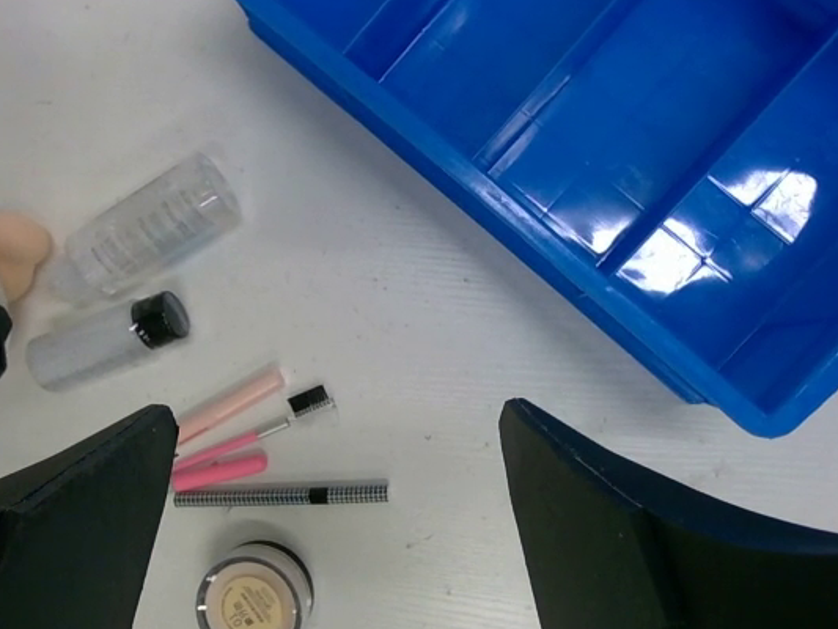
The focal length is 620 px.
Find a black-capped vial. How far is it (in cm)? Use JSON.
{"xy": [120, 337], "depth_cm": 34.7}
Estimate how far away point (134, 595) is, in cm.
12.2
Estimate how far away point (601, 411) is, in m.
0.336
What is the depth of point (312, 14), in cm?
35.7
